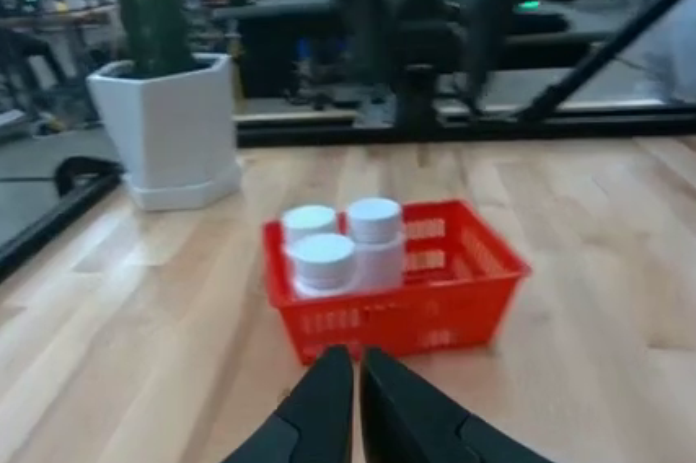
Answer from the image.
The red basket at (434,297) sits 207 mm from the gripper's fingertips.
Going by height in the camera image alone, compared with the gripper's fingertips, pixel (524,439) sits lower.
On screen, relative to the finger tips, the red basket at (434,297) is higher.
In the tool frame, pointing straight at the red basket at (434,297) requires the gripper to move down.
